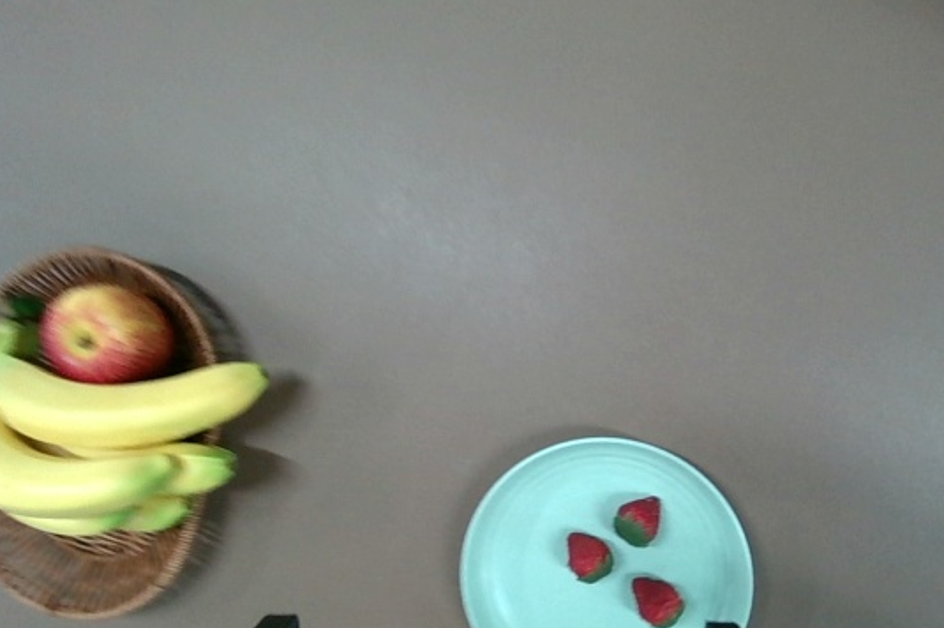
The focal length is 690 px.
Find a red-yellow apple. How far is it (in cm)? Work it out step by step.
Position in the image: (104, 332)
Endpoints: (107, 284), (107, 383)
Apparent size = 383 - 284 = 99 px
Real size: about 6.6 cm
Distance = focal length * real size / apparent size = 690 * 6.6 / 99 = 46.0 cm
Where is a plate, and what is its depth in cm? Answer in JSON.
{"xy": [523, 621], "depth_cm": 49.5}
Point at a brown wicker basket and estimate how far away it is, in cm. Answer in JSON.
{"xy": [101, 570], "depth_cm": 53.1}
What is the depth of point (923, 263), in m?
0.45
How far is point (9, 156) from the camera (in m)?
0.52
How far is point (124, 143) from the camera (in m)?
0.51
